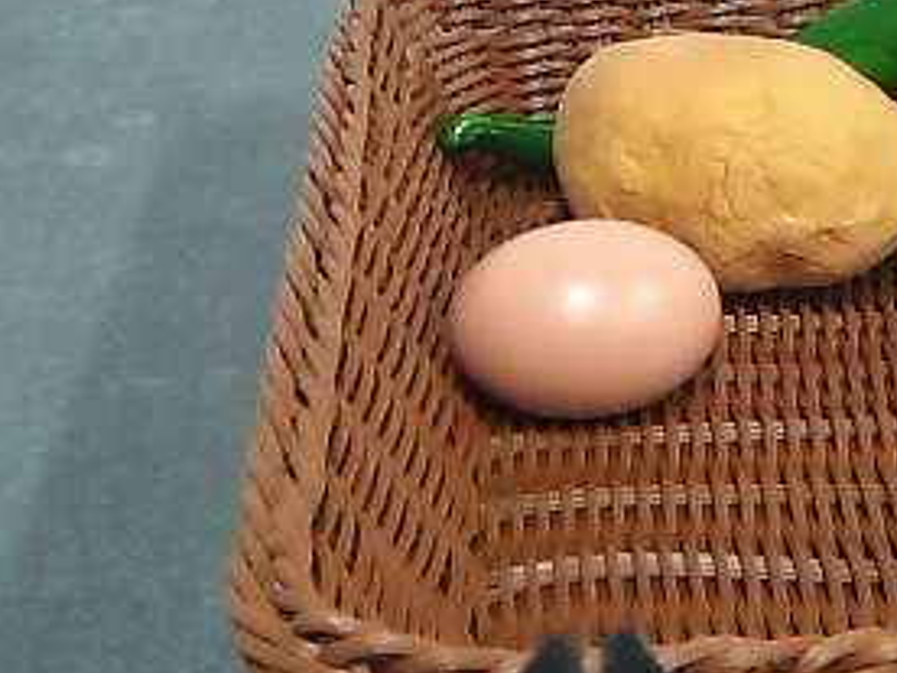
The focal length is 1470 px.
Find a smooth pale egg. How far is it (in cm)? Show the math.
Pixel: (586, 320)
Edge pixels: (450, 318), (719, 318)
Size in pixels = 719 - 450 = 269 px
Real size ≈ 5.9 cm
Distance = focal length × real size / size in pixels = 1470 × 5.9 / 269 = 32.2 cm
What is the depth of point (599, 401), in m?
0.32
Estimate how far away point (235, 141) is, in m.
0.48
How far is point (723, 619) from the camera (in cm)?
28.3
